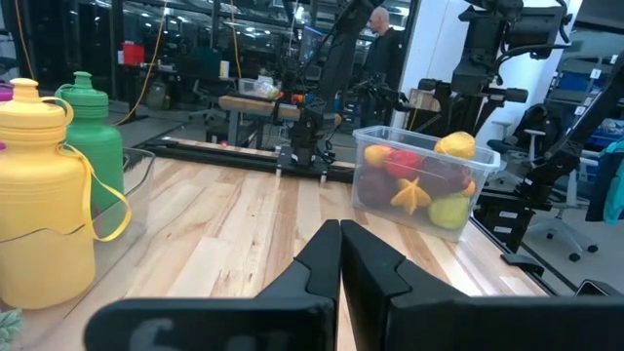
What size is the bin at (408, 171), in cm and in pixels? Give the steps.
True size ≈ 22.0 cm
Edges: (355, 168), (477, 196)
Size in the image = √((477 − 355)² + (196 − 168)²) = 125 px
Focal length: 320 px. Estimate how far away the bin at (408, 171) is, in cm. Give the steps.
Depth = focal length × true size / size in the image = 320 × 22.0 / 125 = 56.3 cm
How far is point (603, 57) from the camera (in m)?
3.51
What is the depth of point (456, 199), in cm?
53.7
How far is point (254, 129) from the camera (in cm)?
275.7
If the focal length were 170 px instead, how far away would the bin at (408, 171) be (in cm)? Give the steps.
Depth = focal length × true size / size in the image = 170 × 22.0 / 125 = 29.9 cm
